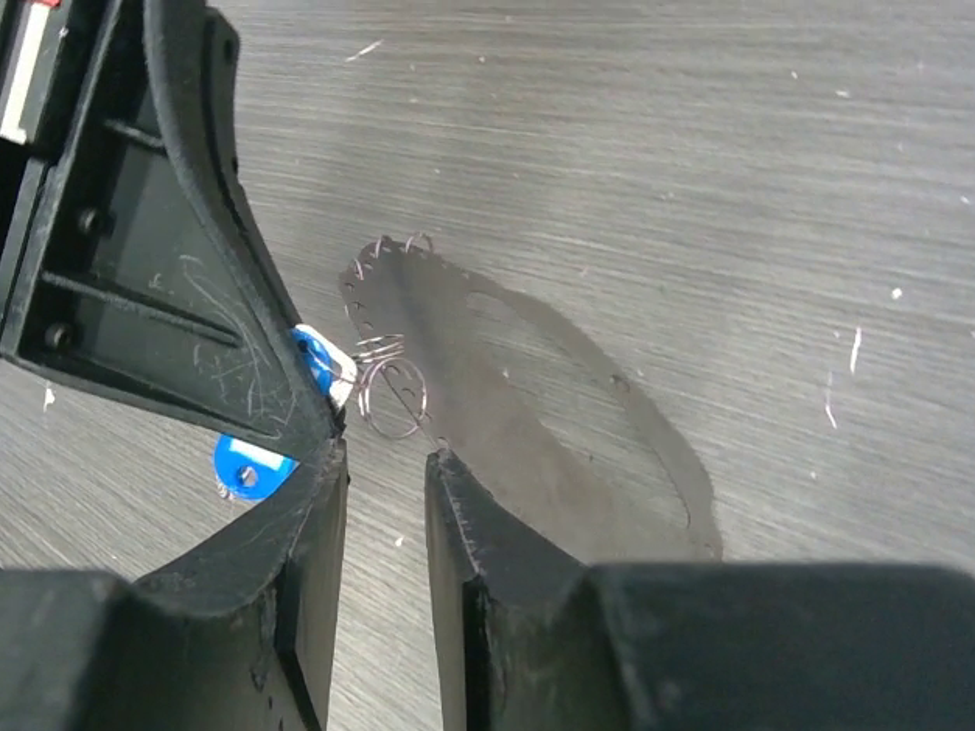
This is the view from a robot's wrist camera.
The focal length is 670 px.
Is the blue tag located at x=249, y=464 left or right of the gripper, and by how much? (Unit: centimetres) 3.6 centimetres left, more or less.
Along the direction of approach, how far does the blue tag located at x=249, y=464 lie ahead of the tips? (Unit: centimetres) The blue tag located at x=249, y=464: 1.8 centimetres.
